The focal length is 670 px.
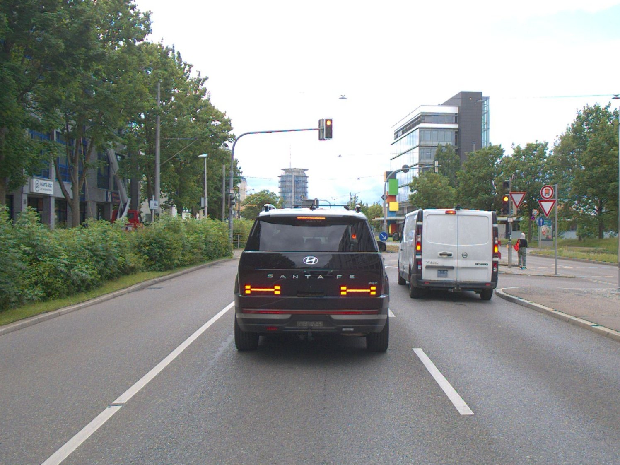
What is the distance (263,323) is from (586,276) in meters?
24.4

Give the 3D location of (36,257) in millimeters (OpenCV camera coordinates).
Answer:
(-5511, 477, 13731)

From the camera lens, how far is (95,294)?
15464 millimetres

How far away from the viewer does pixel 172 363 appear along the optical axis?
7649mm

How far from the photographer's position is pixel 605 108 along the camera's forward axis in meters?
65.9

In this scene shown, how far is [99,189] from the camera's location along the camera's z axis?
48.0 m

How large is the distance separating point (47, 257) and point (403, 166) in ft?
133

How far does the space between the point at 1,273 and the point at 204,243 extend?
51.1 ft

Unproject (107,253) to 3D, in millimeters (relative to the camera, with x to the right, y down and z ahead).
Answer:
(-5039, 502, 16862)

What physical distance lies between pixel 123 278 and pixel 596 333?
520 inches

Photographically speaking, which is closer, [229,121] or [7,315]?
[7,315]

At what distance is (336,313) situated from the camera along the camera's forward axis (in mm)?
7350

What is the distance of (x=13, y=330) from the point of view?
1049 centimetres

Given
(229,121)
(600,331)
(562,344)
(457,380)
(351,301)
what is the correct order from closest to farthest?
(457,380) → (351,301) → (562,344) → (600,331) → (229,121)

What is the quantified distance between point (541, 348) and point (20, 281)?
8.86m

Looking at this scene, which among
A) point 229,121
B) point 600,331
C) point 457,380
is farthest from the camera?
point 229,121

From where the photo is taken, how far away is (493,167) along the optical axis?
70.3 m

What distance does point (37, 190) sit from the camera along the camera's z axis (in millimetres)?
36821

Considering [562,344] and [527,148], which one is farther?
[527,148]

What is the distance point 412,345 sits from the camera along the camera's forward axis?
345 inches

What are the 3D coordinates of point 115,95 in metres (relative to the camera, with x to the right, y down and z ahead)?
(-8.60, -5.77, 30.02)

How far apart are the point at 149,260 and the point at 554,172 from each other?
52.1m

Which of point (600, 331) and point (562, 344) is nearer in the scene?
point (562, 344)
